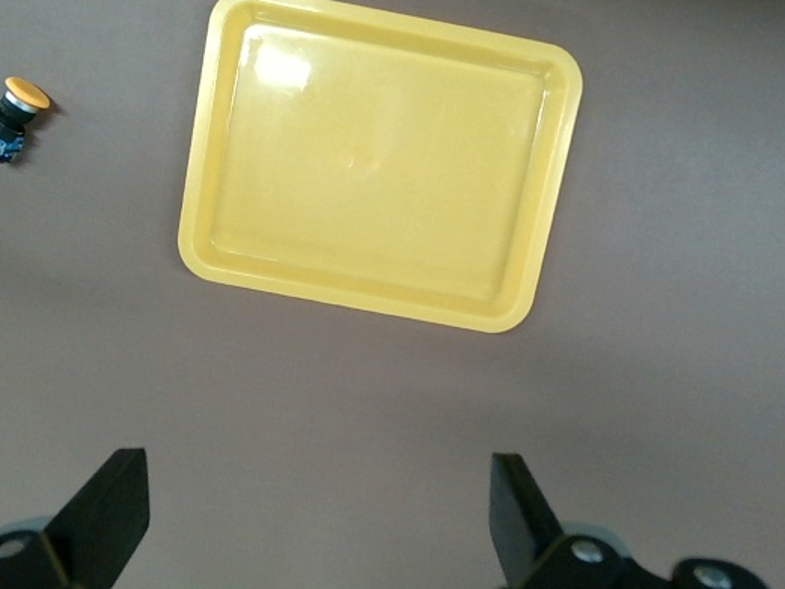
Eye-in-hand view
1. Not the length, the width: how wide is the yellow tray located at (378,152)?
I'd estimate 33.6cm.
